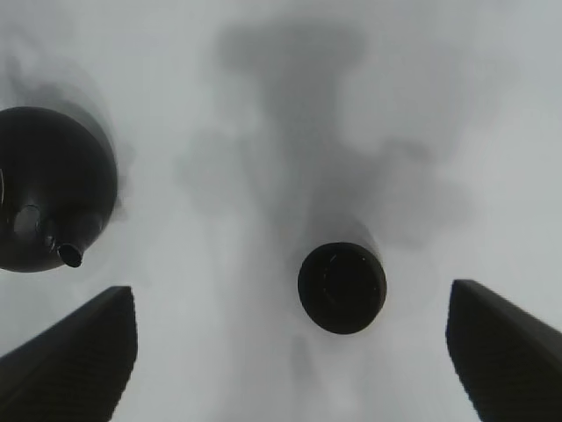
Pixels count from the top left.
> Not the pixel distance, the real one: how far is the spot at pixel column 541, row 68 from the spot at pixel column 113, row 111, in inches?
about 12.5 inches
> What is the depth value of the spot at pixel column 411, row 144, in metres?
about 0.274 metres
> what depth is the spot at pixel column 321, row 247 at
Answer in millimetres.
about 282 millimetres
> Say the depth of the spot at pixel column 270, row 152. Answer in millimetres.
about 316 millimetres
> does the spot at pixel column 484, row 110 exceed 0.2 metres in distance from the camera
yes
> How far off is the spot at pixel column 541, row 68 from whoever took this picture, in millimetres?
about 247 millimetres
